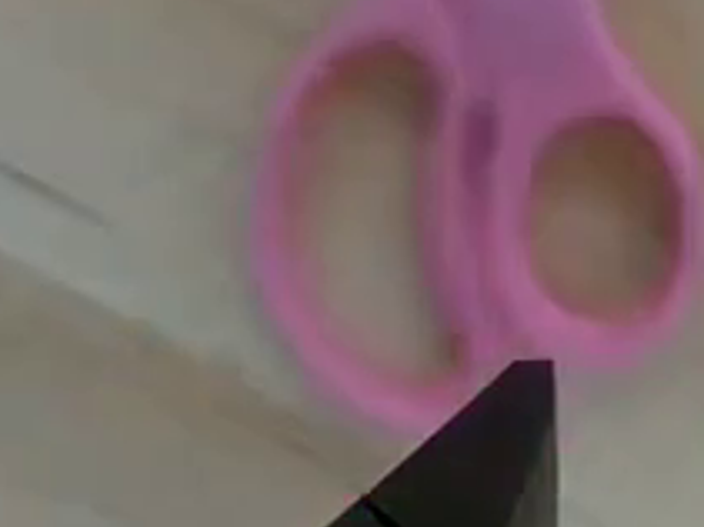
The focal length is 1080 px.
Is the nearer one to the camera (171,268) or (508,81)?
(508,81)

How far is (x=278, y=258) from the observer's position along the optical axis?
5.93 inches

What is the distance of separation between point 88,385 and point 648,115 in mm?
89

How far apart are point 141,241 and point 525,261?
0.05 m

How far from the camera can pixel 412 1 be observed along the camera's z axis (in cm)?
13.0

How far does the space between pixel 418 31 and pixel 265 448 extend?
0.07 m

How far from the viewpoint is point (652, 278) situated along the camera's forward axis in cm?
13.5

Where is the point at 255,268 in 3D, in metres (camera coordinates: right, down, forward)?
(-0.012, 0.001, 0.153)

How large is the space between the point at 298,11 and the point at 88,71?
3.0 cm

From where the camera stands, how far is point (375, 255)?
0.15m

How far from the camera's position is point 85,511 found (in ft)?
0.57

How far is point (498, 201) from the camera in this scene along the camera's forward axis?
0.440 ft

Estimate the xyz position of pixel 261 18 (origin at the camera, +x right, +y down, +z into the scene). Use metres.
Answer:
(-0.011, -0.031, 0.143)

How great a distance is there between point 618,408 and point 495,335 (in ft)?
0.07

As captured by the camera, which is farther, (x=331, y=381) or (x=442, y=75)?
(x=331, y=381)

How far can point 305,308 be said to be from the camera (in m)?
0.15

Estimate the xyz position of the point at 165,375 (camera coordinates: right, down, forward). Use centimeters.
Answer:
(-2.5, 1.6, 16.3)

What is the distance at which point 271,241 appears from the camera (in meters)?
0.15

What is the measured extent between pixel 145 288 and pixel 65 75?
0.03m

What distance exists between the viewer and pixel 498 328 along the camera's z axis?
0.14 meters
